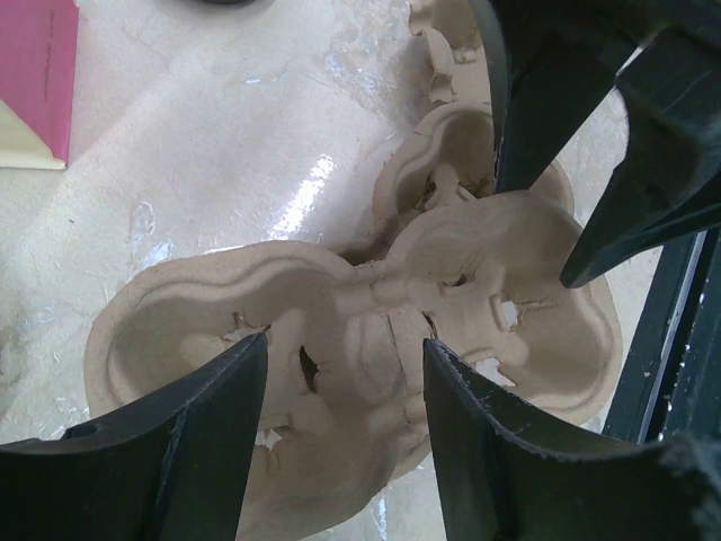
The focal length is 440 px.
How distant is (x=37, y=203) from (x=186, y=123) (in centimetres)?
9.6

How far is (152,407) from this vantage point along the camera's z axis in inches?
3.33

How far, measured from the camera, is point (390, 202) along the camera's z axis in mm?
231

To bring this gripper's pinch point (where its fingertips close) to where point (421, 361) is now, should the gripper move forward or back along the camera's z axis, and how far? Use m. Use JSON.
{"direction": "forward", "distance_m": 0.023}

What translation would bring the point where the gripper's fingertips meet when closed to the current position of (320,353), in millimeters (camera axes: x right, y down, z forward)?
(-12, 9, 36)

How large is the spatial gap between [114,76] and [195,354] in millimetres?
194

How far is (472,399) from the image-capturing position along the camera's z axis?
9.1 centimetres

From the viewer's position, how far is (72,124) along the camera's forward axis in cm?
25.8

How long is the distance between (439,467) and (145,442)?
0.077m

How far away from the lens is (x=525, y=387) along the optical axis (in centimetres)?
20.1

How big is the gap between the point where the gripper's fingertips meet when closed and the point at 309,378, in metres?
0.056

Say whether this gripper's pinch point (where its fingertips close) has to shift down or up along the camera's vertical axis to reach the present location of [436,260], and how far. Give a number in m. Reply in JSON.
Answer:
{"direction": "up", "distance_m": 0.031}

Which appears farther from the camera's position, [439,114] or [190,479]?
[439,114]

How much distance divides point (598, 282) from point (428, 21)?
201 millimetres

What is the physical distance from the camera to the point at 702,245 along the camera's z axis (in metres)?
0.352

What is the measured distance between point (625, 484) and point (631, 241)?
140 millimetres

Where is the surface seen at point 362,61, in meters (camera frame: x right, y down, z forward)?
(-0.004, -0.151, 0.310)

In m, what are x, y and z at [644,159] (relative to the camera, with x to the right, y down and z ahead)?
(0.072, -0.030, 0.113)

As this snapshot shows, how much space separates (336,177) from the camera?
0.290 metres

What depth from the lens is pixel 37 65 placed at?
8.60 inches

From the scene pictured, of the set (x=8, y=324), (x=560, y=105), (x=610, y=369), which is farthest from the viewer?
(x=8, y=324)

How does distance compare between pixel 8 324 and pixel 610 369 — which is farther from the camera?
pixel 8 324

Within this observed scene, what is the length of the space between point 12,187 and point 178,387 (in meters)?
0.229

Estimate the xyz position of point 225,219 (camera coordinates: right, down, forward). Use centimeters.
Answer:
(-8.7, -3.4, 26.9)

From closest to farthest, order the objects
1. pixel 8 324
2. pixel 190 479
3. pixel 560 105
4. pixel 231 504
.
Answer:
pixel 190 479 < pixel 231 504 < pixel 560 105 < pixel 8 324

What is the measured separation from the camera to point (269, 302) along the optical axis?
18.3cm
